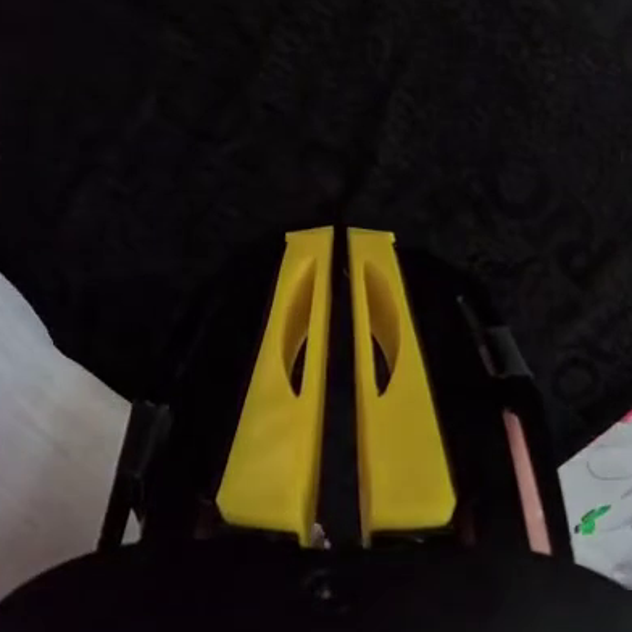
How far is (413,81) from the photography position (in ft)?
0.477

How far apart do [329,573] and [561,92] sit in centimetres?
17.4

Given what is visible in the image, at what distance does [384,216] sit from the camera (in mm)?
173

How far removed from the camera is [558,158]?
0.513 feet

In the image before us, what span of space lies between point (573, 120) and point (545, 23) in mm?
39

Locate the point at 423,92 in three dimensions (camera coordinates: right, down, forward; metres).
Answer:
(0.040, -0.080, 0.147)

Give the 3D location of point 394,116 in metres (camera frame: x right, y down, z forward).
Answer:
(0.029, -0.073, 0.153)

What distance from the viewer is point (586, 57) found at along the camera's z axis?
0.135 m

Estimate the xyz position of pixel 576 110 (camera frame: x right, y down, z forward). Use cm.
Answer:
(10.3, -7.7, 14.6)

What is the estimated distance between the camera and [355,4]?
13.1cm

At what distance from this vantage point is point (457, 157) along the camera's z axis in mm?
159

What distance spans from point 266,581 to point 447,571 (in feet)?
0.072

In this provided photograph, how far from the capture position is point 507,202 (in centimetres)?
16.7

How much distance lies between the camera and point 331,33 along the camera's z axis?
13.8cm

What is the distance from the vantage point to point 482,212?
170 millimetres
